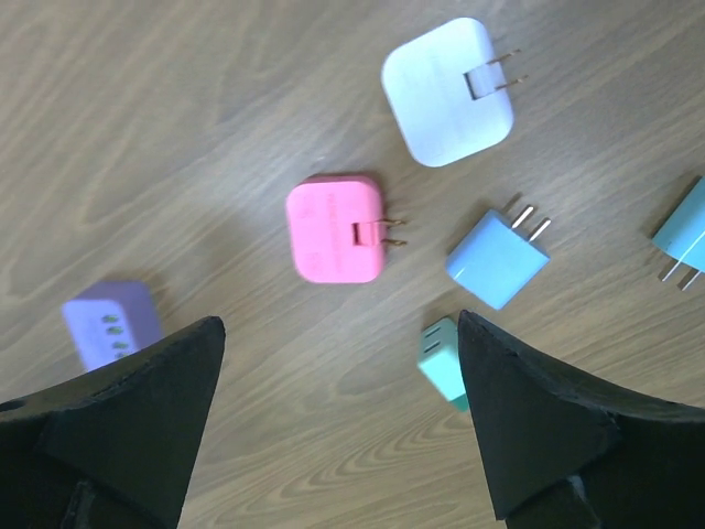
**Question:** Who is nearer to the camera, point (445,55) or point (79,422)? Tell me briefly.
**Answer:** Between point (445,55) and point (79,422), the one more in the foreground is point (79,422).

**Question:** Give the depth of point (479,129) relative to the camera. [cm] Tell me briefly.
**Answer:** Looking through the camera, point (479,129) is about 22.7cm away.

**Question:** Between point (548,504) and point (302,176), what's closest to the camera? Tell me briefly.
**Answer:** Comparing how far point (548,504) and point (302,176) are from the camera, the nearer is point (548,504).

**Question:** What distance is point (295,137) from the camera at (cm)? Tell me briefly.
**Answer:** The distance from the camera to point (295,137) is 26.3cm.

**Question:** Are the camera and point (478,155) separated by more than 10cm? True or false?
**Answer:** true

